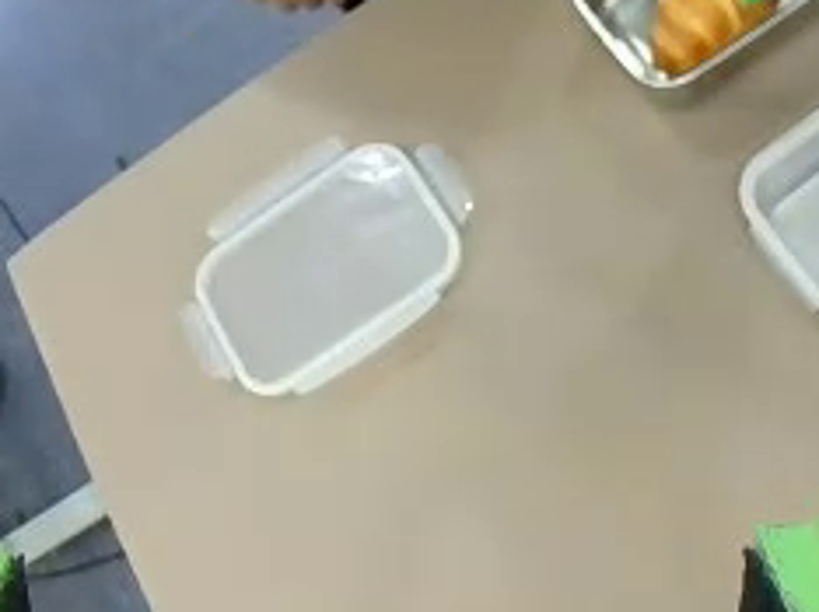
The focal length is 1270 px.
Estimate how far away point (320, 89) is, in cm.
96.9
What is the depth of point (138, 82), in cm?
217.4
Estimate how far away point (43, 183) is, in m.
2.163
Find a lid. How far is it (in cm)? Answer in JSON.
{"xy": [341, 253], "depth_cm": 91.1}
